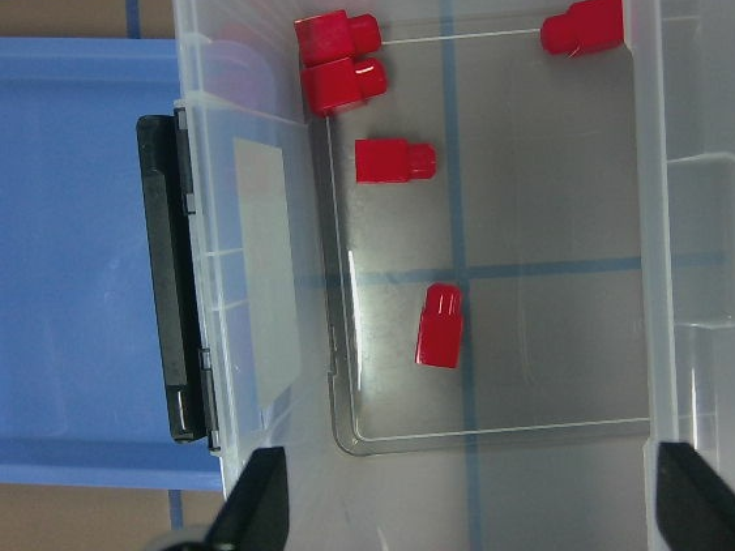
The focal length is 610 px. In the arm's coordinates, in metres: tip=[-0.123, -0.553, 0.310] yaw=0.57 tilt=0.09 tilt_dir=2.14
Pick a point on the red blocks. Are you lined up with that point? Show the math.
Red blocks: at (439, 324)
Spot straight below the gripper: (442, 309)
Error right in the picture ≈ -0.003 m
Error up in the picture ≈ -0.010 m
Picture right, in the arm's axes = (cos(yaw), sin(yaw)) = (cos(0.57), sin(0.57)) = (0.842, 0.540)
Picture up, in the arm's axes = (-sin(yaw), cos(yaw)) = (-0.540, 0.842)
Move = error right × picture right + error up × picture up = -0.003 × (0.842, 0.540) + (-0.010) × (-0.540, 0.842) = (0.003, -0.010) m
Target = tip + move = (-0.123, -0.553) + (0.003, -0.010) = (-0.120, -0.563) m
Length of the move = √(0.003² + (-0.010)²) = 0.010 m
Lined up (within 0.02 m)? 0.010 < 0.02, so yes
